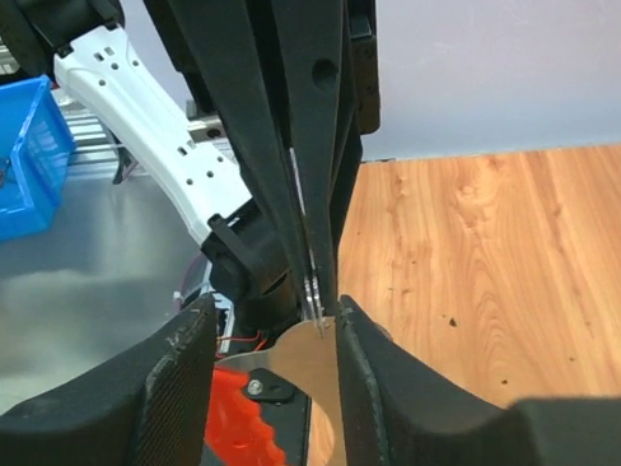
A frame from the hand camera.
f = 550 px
Question: quick check: the surface at (x=192, y=450) or the surface at (x=135, y=423) closer to cam?
Answer: the surface at (x=135, y=423)

Question: quick check: the surface at (x=484, y=10) or the surface at (x=285, y=229) closer to cam?
Answer: the surface at (x=285, y=229)

Question: quick check: the surface at (x=620, y=377) or the surface at (x=490, y=101) closer to cam?
Answer: the surface at (x=620, y=377)

Question: If I'm looking through this camera, how far away is the surface at (x=344, y=158)? Measure in cm. A rough figure will do.
Answer: 22 cm

Question: What distance is there between the surface at (x=135, y=423) and the surface at (x=285, y=229)? Measure in cm. A rough figure will do.
Answer: 11 cm

Question: Kindly provide the distance between the surface at (x=490, y=101) and the surface at (x=484, y=10). Measure in cm. A rough figure will do.
Answer: 12 cm

